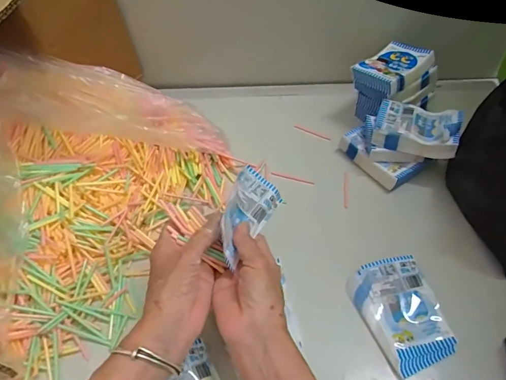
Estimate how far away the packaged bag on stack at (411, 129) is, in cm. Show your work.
Endpoints: (374, 123), (460, 136)
Real size ~ 11.6 cm
Apparent size = sqrt((460 - 374)**2 + (136 - 123)**2) = 87 px
Focal length ~ 380 px
Depth = focal length * real size / apparent size = 380 * 11.6 / 87 = 50.7 cm
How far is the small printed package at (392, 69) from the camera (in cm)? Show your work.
Endpoints: (354, 85), (433, 51)
Real size ~ 12.7 cm
Apparent size = sqrt((433 - 354)**2 + (85 - 51)**2) = 86 px
Depth = focal length * real size / apparent size = 380 * 12.7 / 86 = 56.1 cm
